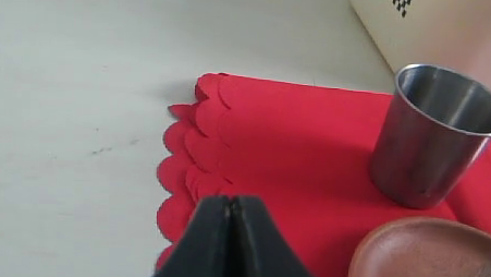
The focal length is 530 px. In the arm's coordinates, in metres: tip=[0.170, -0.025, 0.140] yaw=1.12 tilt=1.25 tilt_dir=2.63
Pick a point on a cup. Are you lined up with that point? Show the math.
Cup: pixel (437, 133)
Spot straight below the gripper: below the picture
Offset right in the picture ≈ 0.147 m
Offset up in the picture ≈ 0.167 m
Picture right, in the arm's axes = (cos(yaw), sin(yaw)) = (cos(1.12), sin(1.12)) = (0.436, 0.900)
Picture up, in the arm's axes = (-sin(yaw), cos(yaw)) = (-0.900, 0.436)
Move = offset right × picture right + offset up × picture up = 0.147 × (0.436, 0.900) + 0.167 × (-0.900, 0.436) = (-0.086, 0.205) m
New position = tip + move = (0.170, -0.025) + (-0.086, 0.205) = (0.084, 0.180) m
Length of the move = √((-0.086)² + 0.205²) = 0.222 m
Lined up (within 0.02 m)? 0.222 ≥ 0.02, so no
